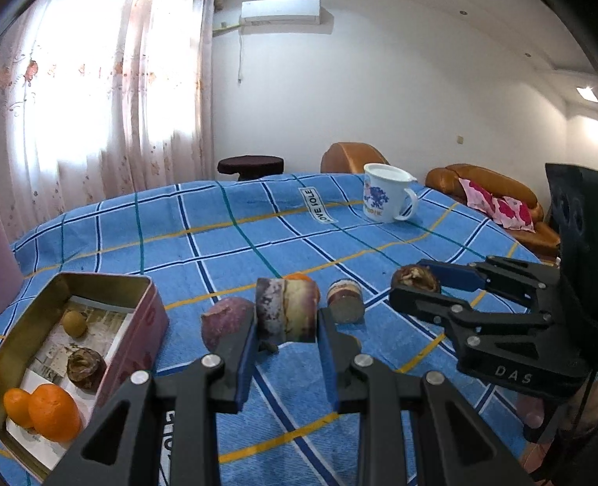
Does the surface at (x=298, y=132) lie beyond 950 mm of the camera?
Yes.
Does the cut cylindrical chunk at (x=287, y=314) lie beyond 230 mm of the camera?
No.
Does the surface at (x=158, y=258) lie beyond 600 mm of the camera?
No.
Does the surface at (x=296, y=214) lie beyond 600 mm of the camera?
No.
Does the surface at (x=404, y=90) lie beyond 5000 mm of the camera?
No.
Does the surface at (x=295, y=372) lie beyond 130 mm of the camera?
Yes.
